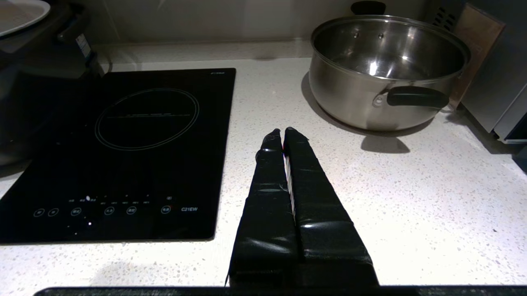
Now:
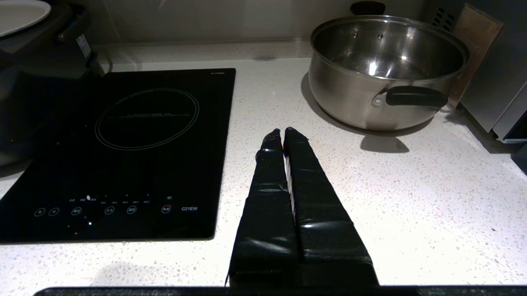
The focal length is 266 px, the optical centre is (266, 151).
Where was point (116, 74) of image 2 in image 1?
[115, 73]
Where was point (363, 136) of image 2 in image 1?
[363, 137]
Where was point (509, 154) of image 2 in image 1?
[510, 155]
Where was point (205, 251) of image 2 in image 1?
[205, 252]
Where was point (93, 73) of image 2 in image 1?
[93, 73]
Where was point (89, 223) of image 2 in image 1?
[89, 223]
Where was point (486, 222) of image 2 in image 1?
[487, 223]
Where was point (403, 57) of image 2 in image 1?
[404, 57]
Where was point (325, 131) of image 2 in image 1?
[326, 131]
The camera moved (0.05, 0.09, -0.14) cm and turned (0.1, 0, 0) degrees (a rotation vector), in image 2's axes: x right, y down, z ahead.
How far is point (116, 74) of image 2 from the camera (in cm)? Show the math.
Same point in image 1: (115, 73)
Lens distortion: small
Corrected for the turn = (115, 73) rotated by (-0.1, 0, 0) degrees = (115, 74)
Parallax in x = 115 - 116 = -1 px, too small to triangulate
Depth: about 60.5 cm
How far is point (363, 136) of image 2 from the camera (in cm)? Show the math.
Same point in image 1: (363, 137)
Lens distortion: small
Corrected for the turn = (363, 137) rotated by (-0.1, 0, 0) degrees = (363, 137)
Parallax in y = 137 - 136 = 1 px, too small to triangulate
Depth: about 44.9 cm
